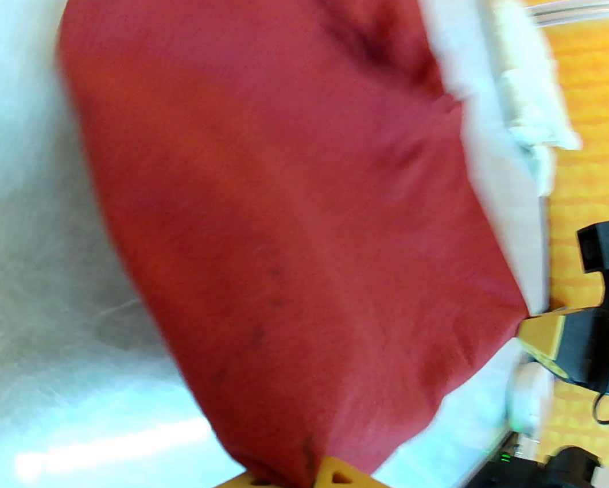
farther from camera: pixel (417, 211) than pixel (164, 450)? yes
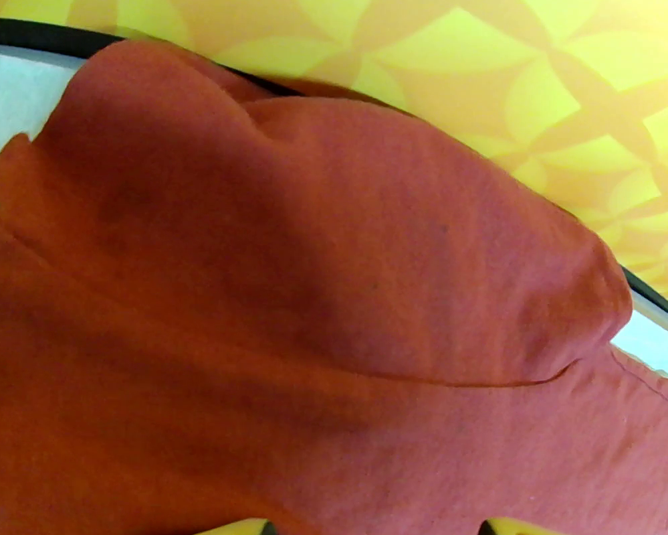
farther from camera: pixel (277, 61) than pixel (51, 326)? yes
